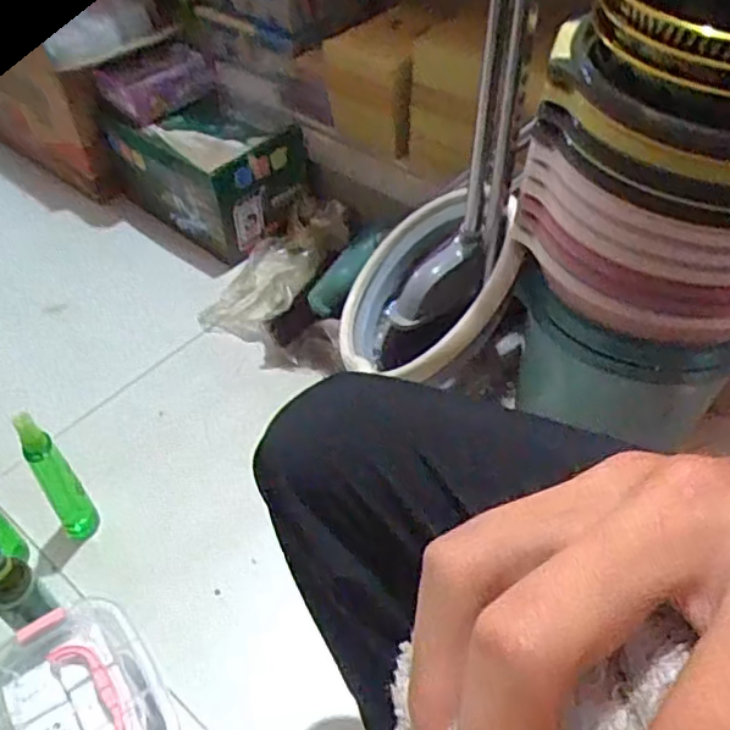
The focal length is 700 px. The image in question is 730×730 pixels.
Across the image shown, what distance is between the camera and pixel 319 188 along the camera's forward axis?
3.959ft

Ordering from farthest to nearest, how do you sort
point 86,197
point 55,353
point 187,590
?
1. point 86,197
2. point 55,353
3. point 187,590

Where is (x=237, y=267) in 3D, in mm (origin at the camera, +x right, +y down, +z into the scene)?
(-217, -165, 1188)

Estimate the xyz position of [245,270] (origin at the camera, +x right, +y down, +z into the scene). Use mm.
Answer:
(-201, -160, 1178)

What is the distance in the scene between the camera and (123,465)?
0.94 meters

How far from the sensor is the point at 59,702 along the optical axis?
2.117 feet

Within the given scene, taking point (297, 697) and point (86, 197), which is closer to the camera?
point (297, 697)

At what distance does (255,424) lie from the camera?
3.304 ft

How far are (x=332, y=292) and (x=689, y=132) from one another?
59.5 cm

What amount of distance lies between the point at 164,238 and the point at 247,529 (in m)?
0.61

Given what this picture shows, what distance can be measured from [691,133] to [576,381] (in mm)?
326

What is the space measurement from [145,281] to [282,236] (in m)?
0.24

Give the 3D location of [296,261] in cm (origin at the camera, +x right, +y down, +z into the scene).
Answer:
(-11.6, -17.4, 117.8)

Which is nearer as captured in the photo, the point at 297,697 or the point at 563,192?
the point at 563,192

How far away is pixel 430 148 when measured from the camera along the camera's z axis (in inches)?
43.35

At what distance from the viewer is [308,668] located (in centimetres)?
87.5

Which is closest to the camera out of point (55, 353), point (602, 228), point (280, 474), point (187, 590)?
point (280, 474)

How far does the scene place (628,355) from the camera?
0.67m

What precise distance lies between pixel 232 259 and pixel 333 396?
80.2 centimetres

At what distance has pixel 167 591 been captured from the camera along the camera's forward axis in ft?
2.68

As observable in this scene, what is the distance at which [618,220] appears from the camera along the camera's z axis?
1.927 feet

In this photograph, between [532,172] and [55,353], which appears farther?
[55,353]

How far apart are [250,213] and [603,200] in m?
0.71
